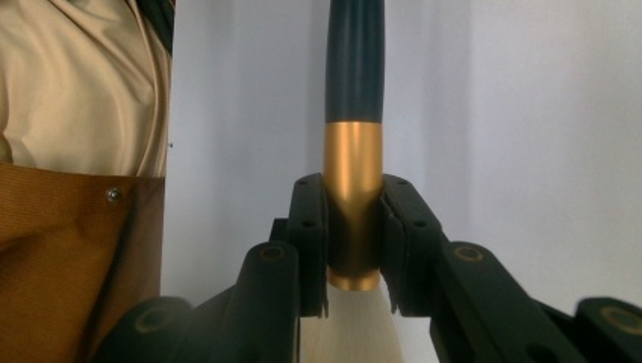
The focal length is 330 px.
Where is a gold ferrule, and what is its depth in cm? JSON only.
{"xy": [353, 158], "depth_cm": 7.8}
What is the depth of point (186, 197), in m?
0.17
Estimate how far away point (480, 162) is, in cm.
15.0
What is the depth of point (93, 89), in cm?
22.0
